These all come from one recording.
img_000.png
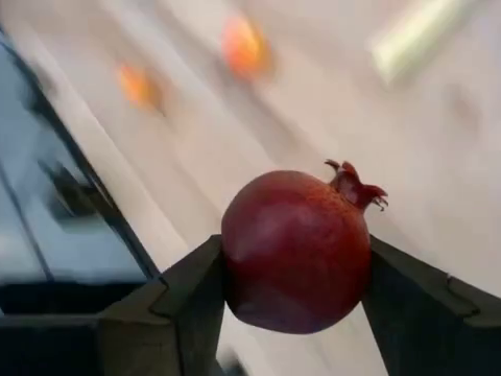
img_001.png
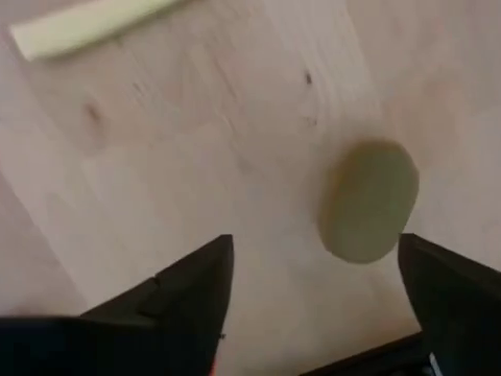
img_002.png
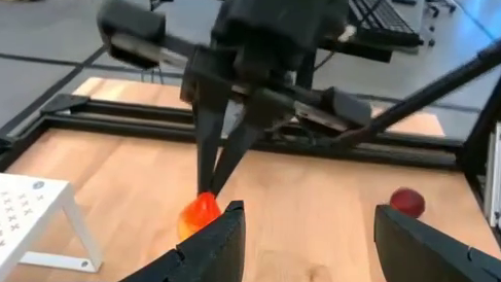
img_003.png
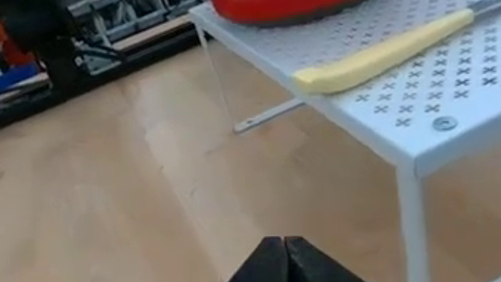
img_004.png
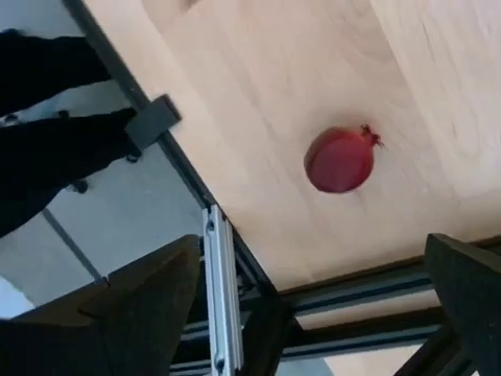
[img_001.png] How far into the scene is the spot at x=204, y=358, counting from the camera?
Around 8.1 centimetres
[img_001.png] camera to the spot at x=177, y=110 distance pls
Around 19.9 centimetres
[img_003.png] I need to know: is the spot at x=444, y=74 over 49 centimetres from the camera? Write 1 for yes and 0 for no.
0
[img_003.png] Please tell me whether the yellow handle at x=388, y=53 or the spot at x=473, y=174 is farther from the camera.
The spot at x=473, y=174
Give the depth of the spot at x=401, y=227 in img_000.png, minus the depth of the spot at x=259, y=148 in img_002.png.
-37.8 centimetres
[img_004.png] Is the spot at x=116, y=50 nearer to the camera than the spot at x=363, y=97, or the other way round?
The spot at x=363, y=97
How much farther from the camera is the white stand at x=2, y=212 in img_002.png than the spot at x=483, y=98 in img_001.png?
10.7 centimetres
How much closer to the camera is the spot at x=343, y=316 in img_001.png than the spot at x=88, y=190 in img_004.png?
126.6 centimetres
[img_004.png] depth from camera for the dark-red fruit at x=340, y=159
Around 21.1 centimetres
